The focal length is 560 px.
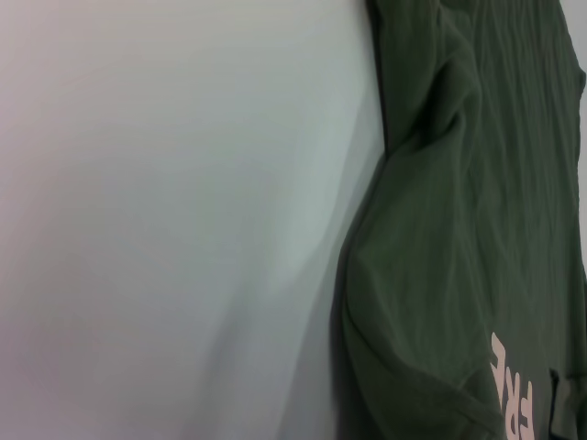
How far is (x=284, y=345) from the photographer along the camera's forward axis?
0.18m

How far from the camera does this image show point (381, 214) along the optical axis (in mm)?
218

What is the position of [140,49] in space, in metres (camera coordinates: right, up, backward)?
(-0.037, 0.044, -0.142)

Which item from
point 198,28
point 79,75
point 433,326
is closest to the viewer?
point 79,75

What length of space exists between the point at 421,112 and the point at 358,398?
0.13m

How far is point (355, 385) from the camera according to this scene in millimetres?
217

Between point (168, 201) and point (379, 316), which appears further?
point (379, 316)

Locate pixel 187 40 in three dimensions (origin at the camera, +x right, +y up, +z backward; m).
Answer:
(-0.028, 0.051, -0.156)

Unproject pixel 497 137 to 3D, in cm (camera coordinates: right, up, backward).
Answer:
(14.6, 6.0, -39.0)

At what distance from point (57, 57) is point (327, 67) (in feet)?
0.38

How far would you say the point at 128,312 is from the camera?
133 millimetres

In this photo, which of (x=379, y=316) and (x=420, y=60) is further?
(x=420, y=60)

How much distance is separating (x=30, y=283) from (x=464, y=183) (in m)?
0.27

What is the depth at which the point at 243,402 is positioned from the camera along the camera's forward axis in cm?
16.3

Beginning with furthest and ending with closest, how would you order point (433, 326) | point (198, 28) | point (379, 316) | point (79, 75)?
point (433, 326) → point (379, 316) → point (198, 28) → point (79, 75)

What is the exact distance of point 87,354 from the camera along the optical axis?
123mm

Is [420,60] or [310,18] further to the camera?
[420,60]

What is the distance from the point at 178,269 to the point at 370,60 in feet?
0.48

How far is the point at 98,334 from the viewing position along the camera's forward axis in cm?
12.6

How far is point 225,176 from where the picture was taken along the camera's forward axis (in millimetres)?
164

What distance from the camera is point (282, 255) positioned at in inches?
7.21

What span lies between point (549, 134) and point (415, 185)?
0.37 m

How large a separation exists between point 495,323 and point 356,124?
0.20 meters
